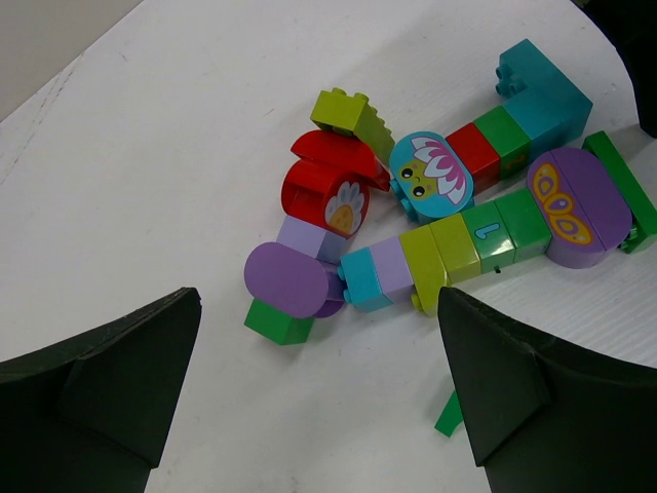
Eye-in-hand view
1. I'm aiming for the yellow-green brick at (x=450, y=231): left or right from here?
right
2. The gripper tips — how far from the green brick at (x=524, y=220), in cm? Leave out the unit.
13.4
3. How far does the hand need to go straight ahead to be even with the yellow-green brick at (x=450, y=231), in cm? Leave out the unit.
7.2
